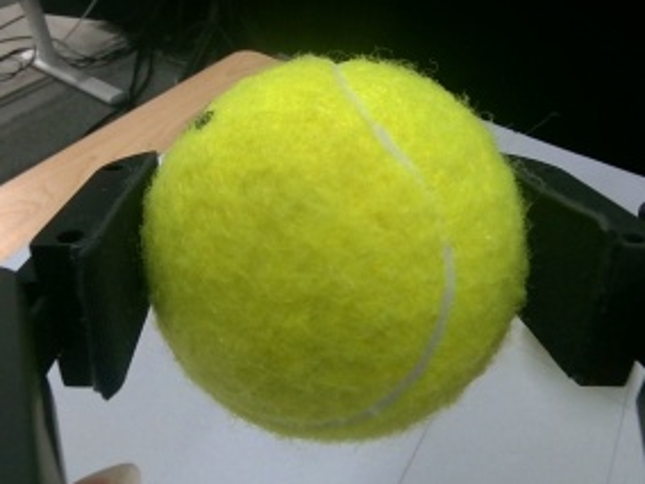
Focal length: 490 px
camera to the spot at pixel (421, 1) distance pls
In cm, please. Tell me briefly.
114.6 centimeters, roughly.
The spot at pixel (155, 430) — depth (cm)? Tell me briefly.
Roughly 27.1 centimeters from the viewpoint.
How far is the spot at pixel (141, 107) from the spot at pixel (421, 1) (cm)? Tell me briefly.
Roughly 86.2 centimeters.
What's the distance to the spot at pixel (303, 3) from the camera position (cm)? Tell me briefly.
Roughly 136.1 centimeters from the viewpoint.
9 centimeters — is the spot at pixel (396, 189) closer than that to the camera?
yes
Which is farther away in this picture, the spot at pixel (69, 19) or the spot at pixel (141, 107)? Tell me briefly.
The spot at pixel (69, 19) is deeper.
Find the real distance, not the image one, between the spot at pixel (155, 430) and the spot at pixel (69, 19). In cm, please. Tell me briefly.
It comes to 231.6 centimeters.
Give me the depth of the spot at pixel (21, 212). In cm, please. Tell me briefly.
It's roughly 40.2 centimeters from the lens.
